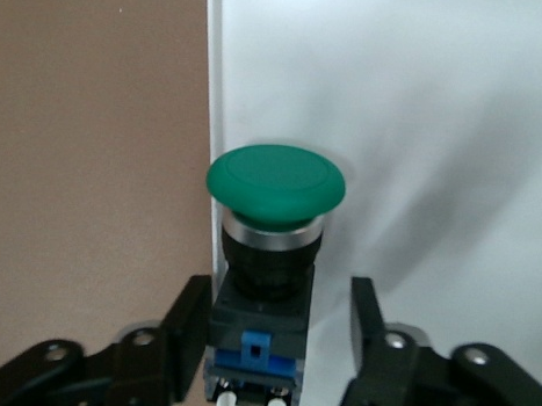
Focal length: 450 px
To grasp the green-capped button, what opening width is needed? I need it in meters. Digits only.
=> 0.047
